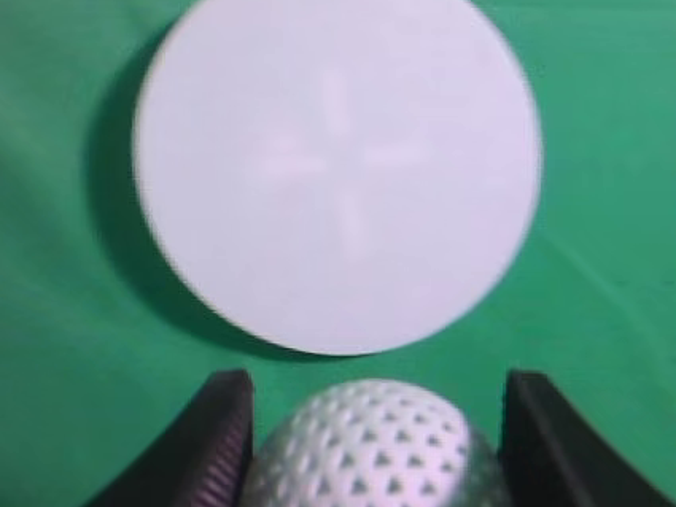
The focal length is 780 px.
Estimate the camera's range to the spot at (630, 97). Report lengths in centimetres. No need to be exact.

23

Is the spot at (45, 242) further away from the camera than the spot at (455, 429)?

yes

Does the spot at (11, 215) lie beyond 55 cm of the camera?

no

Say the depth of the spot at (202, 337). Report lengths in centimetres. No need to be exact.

25

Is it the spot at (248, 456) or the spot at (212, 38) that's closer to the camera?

spot at (248, 456)

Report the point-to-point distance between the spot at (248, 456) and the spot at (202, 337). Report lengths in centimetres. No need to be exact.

15

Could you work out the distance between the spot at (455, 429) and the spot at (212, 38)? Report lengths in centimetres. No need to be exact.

16

